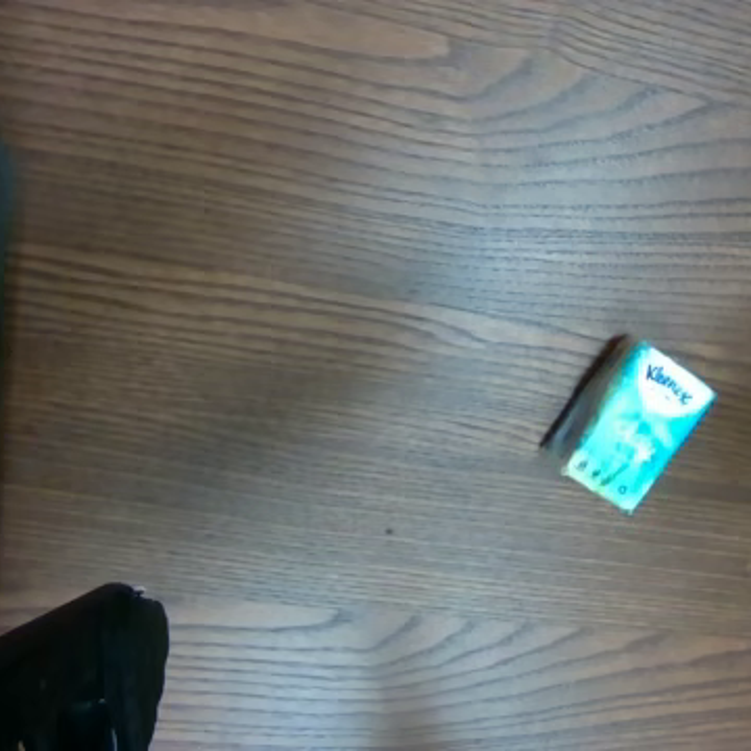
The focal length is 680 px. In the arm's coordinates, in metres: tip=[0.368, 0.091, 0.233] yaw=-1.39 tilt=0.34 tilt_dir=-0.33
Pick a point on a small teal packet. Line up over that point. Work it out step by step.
Small teal packet: at (649, 399)
Going straight down, the gripper lands at: (388, 365)
Offset right in the picture ≈ 0.123 m
Offset up in the picture ≈ -0.013 m
Picture right, in the arm's axes = (cos(yaw), sin(yaw)) = (cos(-1.39), sin(-1.39)) = (0.180, -0.984)
Picture up, in the arm's axes = (-sin(yaw), cos(yaw)) = (0.984, 0.180)
Move = offset right · picture right + offset up · picture up = 0.123 · (0.180, -0.984) + (-0.013) · (0.984, 0.180) = (0.009, -0.123) m
Target = tip + move = (0.368, 0.091) + (0.009, -0.123) = (0.377, -0.032) m
Length of the move = √(0.009² + (-0.123)²) = 0.123 m
Lined up already (within 0.02 m)? 0.123 ≥ 0.02, so no
